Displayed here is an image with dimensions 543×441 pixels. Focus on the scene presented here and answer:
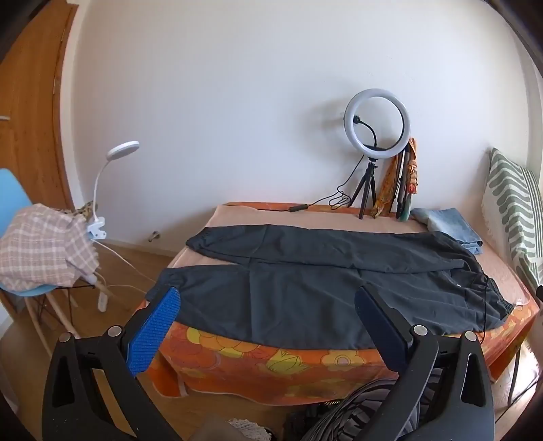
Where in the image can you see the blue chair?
(13,183)

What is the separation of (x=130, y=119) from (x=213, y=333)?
1.027 m

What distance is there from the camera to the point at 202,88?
671 millimetres

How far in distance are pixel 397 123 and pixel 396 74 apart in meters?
0.205

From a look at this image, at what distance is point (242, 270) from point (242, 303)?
97 millimetres

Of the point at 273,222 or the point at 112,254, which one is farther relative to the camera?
the point at 112,254

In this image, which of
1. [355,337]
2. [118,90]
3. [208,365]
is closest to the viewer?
[355,337]

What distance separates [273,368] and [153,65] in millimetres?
1143

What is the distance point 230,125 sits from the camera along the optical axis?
2.399ft

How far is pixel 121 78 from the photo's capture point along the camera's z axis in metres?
0.664

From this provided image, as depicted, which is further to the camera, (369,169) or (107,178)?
(107,178)

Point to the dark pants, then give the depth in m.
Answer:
[305,291], 0.392 m

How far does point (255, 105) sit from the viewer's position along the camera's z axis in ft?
2.234

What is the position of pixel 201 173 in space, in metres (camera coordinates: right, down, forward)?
(-0.286, -0.219, 0.846)

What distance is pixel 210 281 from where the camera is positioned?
1.392ft

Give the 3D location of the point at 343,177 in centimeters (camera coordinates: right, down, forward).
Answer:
(29.0, -18.2, 74.9)

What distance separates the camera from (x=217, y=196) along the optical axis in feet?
2.891

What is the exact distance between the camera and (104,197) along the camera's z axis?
40.19 inches

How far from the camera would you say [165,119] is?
752mm
